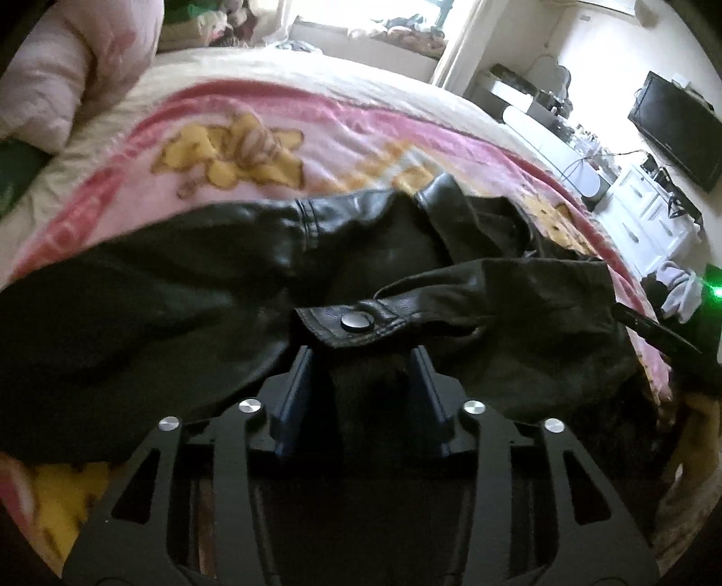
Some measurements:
Camera-to-spot at [473, 120] range (cm)? Answer: 84.5
What's the camera depth reading for the spot at [558, 225] (cm)? Answer: 42.2
If I'm looking through this camera, how far away is the spot at [488, 84] (cm)? Answer: 188.0
Is the spot at [563, 376] farther from the camera than the spot at [546, 88], or is it the other way around? Answer: spot at [546, 88]
Tell me the distance from the viewpoint to the spot at [577, 381]. (in cm) Answer: 17.1
